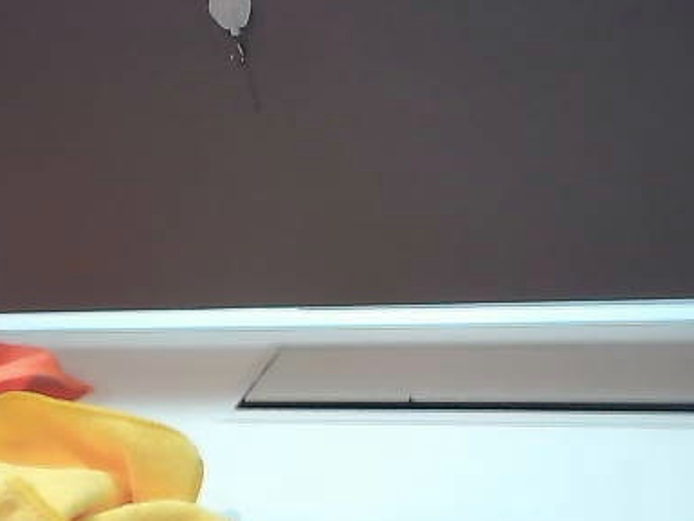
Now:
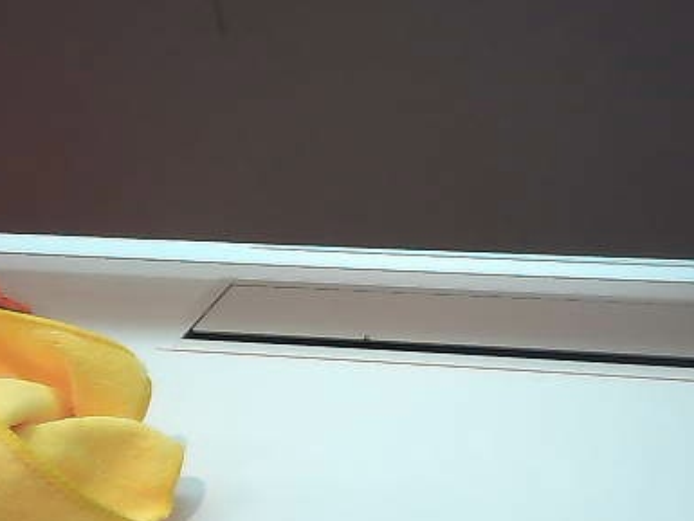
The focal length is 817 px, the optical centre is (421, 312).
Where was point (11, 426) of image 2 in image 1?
[71, 520]
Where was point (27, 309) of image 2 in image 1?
[90, 390]
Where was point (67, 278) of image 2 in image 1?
[127, 353]
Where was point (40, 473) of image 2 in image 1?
out of view
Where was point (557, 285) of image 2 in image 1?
[600, 332]
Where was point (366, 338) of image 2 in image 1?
[411, 398]
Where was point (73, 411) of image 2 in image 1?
[131, 497]
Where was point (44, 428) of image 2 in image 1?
[103, 517]
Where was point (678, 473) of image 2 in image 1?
out of view
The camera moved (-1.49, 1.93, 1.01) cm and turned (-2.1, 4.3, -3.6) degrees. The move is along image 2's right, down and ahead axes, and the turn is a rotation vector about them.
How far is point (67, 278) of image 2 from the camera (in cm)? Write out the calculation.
Match in image 1: (127, 353)
Lens distortion: small
Corrected for the turn = (127, 353) rotated by (2.1, -4.3, 3.6) degrees = (55, 303)
Parallax in y = 303 - 278 = 25 px
Pixels from centre = 303 - 312 = -9 px
Depth = (focal length * move down - pixels from centre * move ahead) / parallax = (817 * 1.93 - (-9) * 1.01) / 25 = (1576.81 - (-9.09)) / 25 = 1585.9 / 25 = 63.4 cm
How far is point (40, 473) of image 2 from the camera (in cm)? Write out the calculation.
Match in image 1: out of view, so can't triangulate
Depth by eye ≈ 29.9 cm
